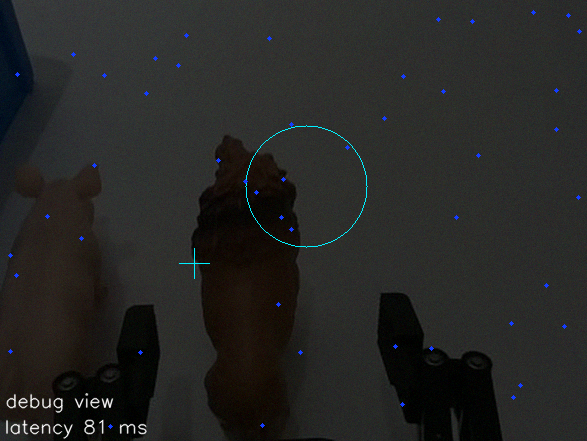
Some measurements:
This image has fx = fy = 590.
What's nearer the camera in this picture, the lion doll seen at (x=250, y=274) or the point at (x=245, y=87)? the lion doll seen at (x=250, y=274)
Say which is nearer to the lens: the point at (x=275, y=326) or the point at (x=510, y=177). the point at (x=275, y=326)
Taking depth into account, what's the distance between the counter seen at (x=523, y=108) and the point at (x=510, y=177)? 4.9 centimetres
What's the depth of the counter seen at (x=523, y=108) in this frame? 29.9 centimetres
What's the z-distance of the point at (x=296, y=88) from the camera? 29.9 centimetres
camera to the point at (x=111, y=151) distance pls 26.7 centimetres
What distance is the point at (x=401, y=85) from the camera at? 30.5 centimetres
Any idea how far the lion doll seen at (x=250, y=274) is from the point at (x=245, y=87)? 16.0 centimetres
